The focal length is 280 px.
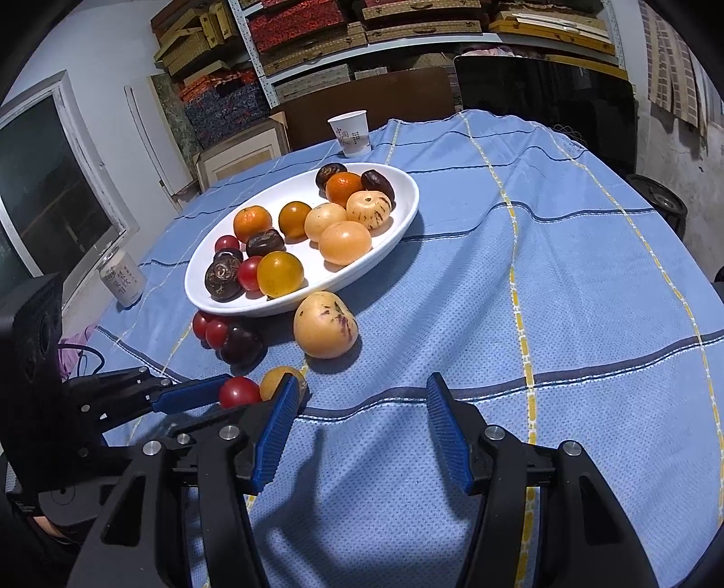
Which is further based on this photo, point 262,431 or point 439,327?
point 439,327

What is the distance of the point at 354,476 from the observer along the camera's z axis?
12.2 centimetres

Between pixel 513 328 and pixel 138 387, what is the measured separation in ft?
0.796

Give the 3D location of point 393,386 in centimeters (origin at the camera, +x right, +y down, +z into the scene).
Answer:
(1.6, 4.0, 14.0)

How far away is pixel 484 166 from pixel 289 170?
0.395 m

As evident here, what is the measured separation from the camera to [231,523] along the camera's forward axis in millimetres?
41

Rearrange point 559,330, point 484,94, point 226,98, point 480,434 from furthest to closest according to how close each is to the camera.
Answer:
point 484,94, point 226,98, point 559,330, point 480,434

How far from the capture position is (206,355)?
0.215m

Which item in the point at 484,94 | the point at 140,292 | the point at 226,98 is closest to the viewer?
the point at 140,292

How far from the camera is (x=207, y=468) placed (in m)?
0.054

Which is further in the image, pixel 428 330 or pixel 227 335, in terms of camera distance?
pixel 227 335

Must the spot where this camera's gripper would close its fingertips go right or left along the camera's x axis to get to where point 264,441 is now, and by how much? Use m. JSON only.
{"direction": "left", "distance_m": 0.030}

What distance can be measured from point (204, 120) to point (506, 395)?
193.3 centimetres

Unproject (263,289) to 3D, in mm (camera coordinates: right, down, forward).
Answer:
(-78, -15, 207)

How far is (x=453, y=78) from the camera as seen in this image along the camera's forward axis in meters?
0.891

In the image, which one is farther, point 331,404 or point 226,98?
point 226,98

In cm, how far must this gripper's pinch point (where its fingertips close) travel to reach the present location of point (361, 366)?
4.2

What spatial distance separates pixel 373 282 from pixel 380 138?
1.459 feet

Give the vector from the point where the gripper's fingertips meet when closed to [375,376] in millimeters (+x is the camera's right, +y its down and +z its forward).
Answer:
(6, 3, 29)

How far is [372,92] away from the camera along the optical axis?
1016mm

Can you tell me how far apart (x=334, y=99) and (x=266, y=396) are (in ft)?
4.586

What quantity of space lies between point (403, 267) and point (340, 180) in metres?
0.128

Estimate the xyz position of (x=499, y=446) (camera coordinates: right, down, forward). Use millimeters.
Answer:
(40, 40, 67)

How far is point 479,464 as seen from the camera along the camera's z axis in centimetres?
6.3

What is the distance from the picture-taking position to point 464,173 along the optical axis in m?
0.321

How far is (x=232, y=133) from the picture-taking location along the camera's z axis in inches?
50.56

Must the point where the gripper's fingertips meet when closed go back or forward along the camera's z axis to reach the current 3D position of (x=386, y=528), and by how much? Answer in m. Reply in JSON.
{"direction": "back", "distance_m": 0.028}
